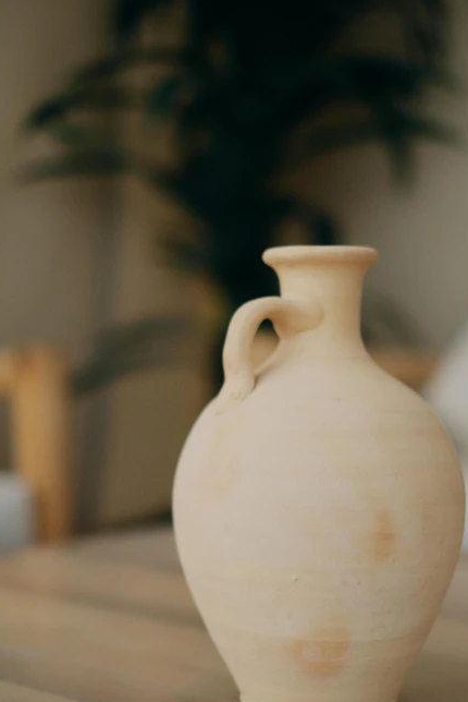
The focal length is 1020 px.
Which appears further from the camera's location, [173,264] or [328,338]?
[173,264]

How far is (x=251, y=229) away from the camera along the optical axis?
2420 mm

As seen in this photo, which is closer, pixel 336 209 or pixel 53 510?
pixel 53 510

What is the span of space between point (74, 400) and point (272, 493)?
221 cm

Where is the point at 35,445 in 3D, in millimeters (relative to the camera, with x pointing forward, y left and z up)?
(1673, 327, -155)

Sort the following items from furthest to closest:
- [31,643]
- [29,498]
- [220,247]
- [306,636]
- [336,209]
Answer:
[336,209] > [220,247] > [29,498] > [31,643] > [306,636]

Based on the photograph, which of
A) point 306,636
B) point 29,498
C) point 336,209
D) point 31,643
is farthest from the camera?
point 336,209

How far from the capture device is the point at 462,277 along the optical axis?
2603 millimetres

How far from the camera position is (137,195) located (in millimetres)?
2893

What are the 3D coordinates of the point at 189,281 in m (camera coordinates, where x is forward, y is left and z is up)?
(3.10, 0.13, 0.21)

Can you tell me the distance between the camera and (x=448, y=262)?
263 centimetres

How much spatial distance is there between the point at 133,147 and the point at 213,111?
0.54 metres

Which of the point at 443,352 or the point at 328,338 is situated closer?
the point at 328,338

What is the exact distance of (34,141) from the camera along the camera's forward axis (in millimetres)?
2604

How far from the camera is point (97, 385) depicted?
8.28 ft

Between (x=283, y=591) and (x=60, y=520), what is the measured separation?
1.14 m

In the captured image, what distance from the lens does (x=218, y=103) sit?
241 centimetres

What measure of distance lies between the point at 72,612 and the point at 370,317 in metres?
1.92

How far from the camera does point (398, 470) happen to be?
55 cm

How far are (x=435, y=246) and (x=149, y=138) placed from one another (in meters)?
0.89

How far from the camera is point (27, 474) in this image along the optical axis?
1.67 metres

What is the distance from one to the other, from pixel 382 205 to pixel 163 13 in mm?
836

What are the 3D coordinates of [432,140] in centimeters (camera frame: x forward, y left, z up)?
(263, -51, 54)
